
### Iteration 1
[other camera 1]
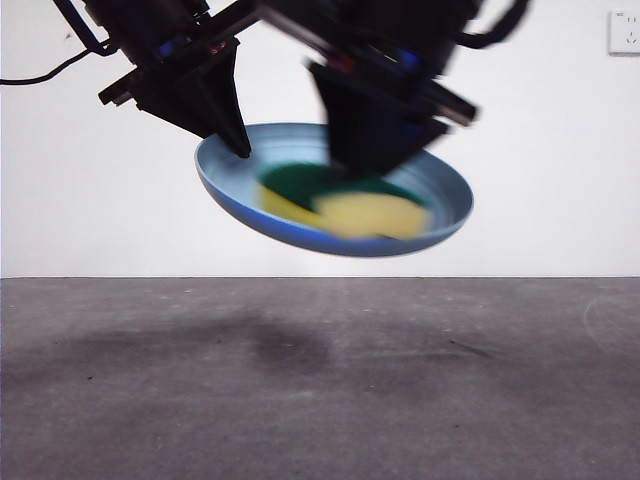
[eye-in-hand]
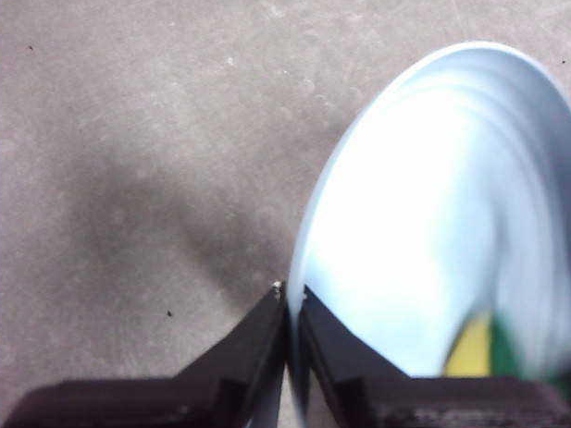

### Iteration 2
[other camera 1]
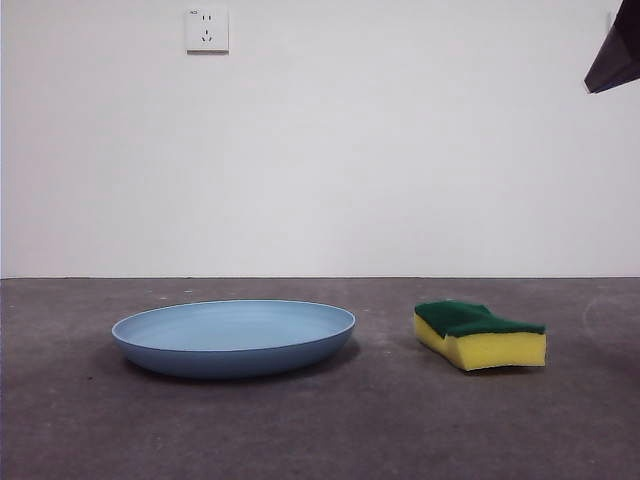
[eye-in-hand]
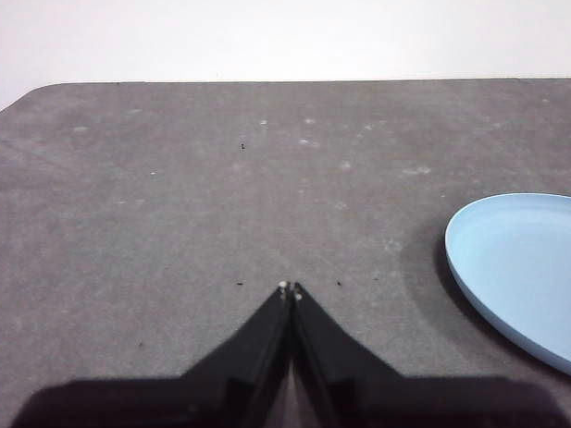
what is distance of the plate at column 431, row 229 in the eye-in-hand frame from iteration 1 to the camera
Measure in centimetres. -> ~17.5 centimeters.
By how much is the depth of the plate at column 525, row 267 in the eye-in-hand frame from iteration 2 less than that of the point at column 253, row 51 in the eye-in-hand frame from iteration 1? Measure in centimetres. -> 5.8 centimeters.
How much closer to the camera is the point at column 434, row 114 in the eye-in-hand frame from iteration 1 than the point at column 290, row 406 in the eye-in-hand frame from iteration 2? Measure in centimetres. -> 6.8 centimeters.
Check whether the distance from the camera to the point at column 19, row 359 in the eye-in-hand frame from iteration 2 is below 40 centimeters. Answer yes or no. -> Yes.
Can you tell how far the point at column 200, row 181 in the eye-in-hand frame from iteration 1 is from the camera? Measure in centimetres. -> ~32.3 centimeters.
